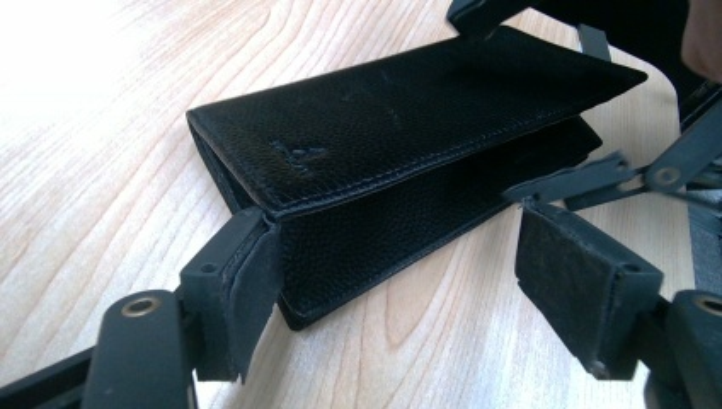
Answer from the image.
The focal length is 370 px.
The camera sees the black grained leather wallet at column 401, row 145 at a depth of 11.4 cm.
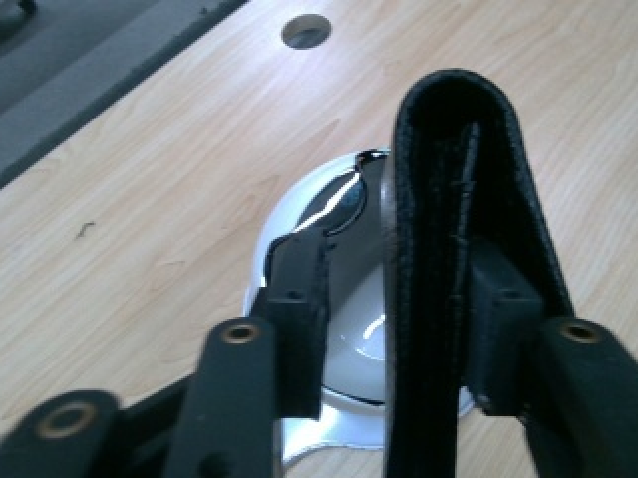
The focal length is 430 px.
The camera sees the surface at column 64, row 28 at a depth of 143.8 cm.
